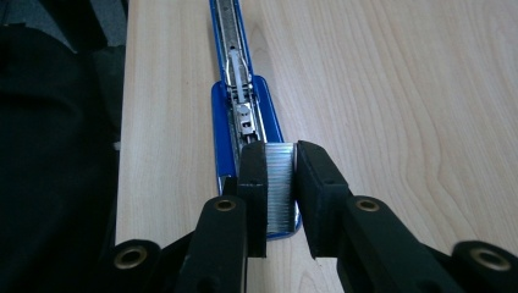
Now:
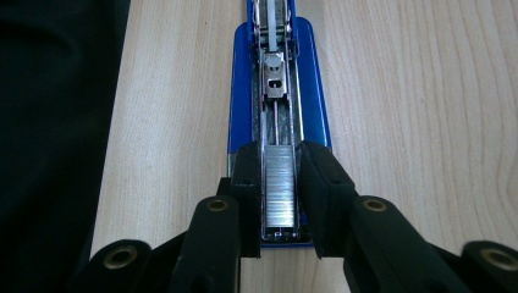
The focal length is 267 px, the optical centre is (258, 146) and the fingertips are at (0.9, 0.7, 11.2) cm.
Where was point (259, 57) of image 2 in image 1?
[233, 107]
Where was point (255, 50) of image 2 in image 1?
[229, 102]
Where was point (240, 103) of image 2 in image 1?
[221, 139]
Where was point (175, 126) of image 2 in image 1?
[172, 162]
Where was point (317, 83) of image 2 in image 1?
[274, 120]
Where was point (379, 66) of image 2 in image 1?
[315, 104]
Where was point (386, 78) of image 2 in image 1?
[321, 112]
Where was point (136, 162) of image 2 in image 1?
[144, 193]
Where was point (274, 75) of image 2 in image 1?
[245, 118]
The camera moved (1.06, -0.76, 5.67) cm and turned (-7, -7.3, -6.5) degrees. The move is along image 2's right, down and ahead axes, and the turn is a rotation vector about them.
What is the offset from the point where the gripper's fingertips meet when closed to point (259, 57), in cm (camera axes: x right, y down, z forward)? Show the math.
In image 1: (233, 107)
Lens distortion: small
Without the rotation = (233, 107) rotated by (7, 7.3, 6.5) degrees = (273, 72)
Disparity in y = 72 - 57 = 15 px
Pixels from centre = 72 - 146 = -74 px
Depth = (focal length · move down - pixels from centre · move ahead) / disparity = (267 · (-0.76) - (-74) · 5.67) / 15 = (-202.92 - (-419.58)) / 15 = 216.66 / 15 = 14.4 cm
Right of the camera = (x - centre x) · depth / focal length = (259 - 258) · 14.4 / 267 = 0.1 cm
Down from the camera = (y - centre y) · depth / focal length = (57 - 146) · 14.4 / 267 = -4.8 cm
Offset = (right, down, depth) - fingertips = (0.1, -4.8, 14.4) - (0.9, 0.7, 11.2) = (-0.8, -5.5, 3.2) cm
If I closed now, would that point be between the fingertips? no
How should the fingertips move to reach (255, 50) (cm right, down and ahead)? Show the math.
In image 1: (229, 102)
Lens distortion: small
Without the rotation = (229, 102) rotated by (7, 7.3, 6.5) degrees = (270, 67)
Disparity in y = 67 - 50 = 17 px
Pixels from centre = 67 - 146 = -79 px
Depth = (focal length · move down - pixels from centre · move ahead) / disparity = (267 · (-0.76) - (-79) · 5.67) / 17 = (-202.92 - (-447.93)) / 17 = 245.01 / 17 = 14.4 cm
Right of the camera = (x - centre x) · depth / focal length = (255 - 258) · 14.4 / 267 = -0.2 cm
Down from the camera = (y - centre y) · depth / focal length = (50 - 146) · 14.4 / 267 = -5.2 cm
Offset = (right, down, depth) - fingertips = (-0.2, -5.2, 14.4) - (0.9, 0.7, 11.2) = (-1.1, -5.9, 3.2) cm
If I closed now, would that point be between the fingertips? no
